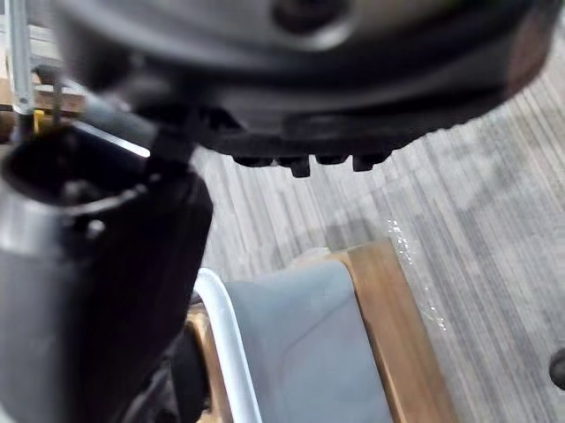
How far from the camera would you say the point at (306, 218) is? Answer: 101.6 cm
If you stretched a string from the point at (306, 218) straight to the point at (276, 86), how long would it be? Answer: 97.2 cm
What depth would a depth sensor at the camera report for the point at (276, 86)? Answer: 4.7 cm
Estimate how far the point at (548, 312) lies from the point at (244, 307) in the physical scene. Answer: 62.7 cm
